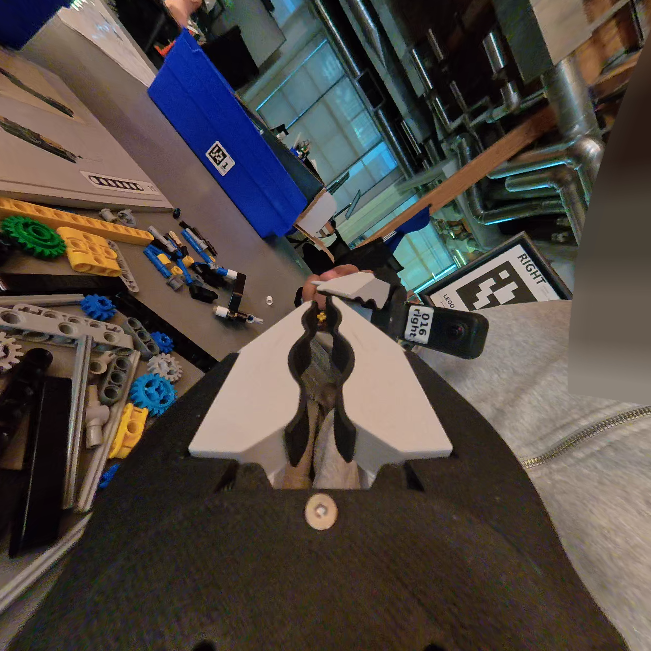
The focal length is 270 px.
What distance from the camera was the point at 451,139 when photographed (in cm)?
384.2

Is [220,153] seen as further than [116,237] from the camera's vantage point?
Yes

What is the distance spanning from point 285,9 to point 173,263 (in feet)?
24.26

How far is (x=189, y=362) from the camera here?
0.558ft

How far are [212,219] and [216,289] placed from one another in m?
0.14

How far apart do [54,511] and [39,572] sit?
0.046 feet

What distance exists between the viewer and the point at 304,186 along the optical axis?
491 mm

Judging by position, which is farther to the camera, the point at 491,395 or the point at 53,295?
the point at 491,395

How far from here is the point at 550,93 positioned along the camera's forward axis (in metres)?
2.07

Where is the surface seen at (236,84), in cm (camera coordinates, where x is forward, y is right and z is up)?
(211.3, -69.1, 186.1)

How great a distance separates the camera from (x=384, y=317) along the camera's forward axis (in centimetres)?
27.3

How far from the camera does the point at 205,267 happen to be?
0.788ft

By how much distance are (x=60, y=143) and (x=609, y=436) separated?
0.42 metres

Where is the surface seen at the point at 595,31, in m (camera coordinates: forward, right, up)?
(2.110, 2.087, 2.273)

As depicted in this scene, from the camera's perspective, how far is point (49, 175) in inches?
6.06

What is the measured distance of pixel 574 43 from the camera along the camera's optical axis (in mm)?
1873

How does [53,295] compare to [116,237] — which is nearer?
[53,295]

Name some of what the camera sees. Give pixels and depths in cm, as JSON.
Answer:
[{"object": "blue bin", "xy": [225, 141], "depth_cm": 42.5}, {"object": "open instruction booklet", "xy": [53, 141], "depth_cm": 17.4}, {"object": "grey table", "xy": [234, 236], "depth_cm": 37.1}, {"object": "green gear", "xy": [33, 236], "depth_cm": 12.5}, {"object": "framed marker sign", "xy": [504, 281], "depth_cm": 73.9}, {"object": "thin yellow axle", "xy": [321, 316], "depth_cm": 13.0}]
